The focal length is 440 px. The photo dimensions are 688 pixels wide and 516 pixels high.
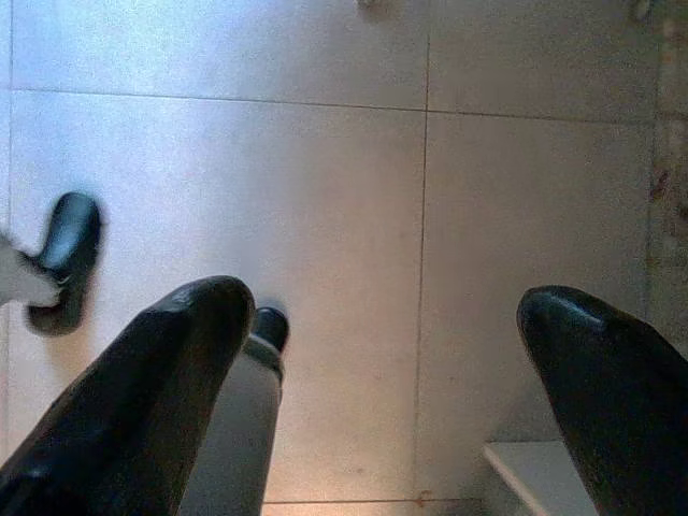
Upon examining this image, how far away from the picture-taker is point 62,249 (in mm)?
550

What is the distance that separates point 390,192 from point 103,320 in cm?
42.1

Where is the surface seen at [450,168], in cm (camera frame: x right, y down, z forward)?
(14.7, -11.9, 60.2)

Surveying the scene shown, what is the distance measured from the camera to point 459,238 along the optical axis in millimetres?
607

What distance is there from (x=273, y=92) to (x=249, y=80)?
36 millimetres

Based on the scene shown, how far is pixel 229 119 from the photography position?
57.2 centimetres

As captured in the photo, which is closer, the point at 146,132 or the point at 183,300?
the point at 183,300

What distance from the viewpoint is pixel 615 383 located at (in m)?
0.070

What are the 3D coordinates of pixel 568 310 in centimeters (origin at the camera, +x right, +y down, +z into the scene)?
(4.3, 1.1, 8.4)

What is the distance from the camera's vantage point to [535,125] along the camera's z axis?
609 mm

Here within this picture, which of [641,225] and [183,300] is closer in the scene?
[183,300]

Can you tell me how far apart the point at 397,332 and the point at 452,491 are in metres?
0.257

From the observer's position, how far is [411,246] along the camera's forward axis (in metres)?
0.602

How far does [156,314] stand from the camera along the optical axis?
7.7 cm

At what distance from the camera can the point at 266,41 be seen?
574mm

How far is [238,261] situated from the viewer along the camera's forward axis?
585mm

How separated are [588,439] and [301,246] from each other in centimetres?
52.4

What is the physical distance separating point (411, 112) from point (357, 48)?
11.0 centimetres

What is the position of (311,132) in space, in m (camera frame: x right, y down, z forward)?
(-0.045, -0.163, 0.581)

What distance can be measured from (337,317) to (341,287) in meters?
0.042

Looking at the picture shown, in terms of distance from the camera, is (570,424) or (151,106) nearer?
(570,424)
